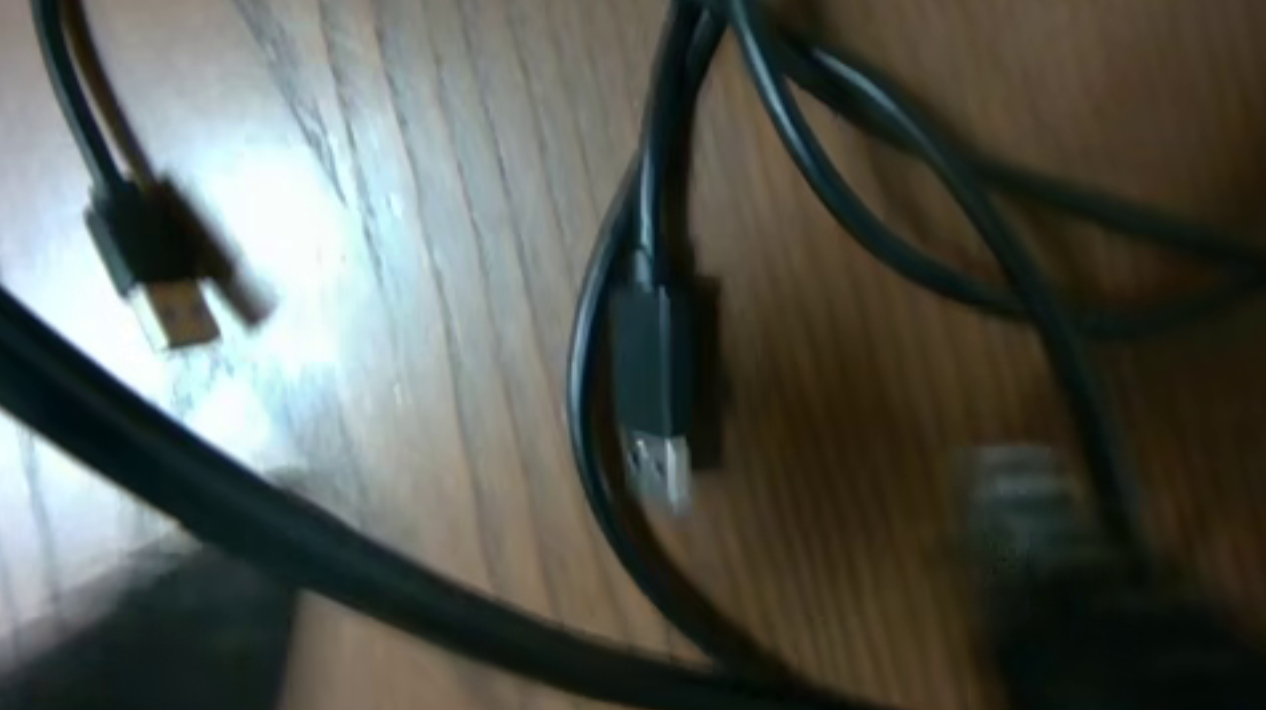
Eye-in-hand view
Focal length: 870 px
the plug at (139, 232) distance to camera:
16 centimeters
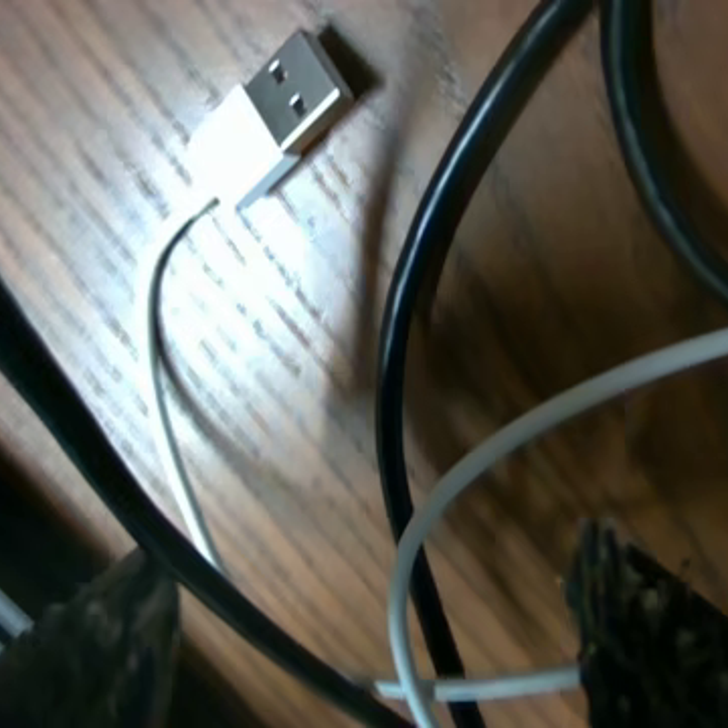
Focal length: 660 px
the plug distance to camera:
10 centimeters
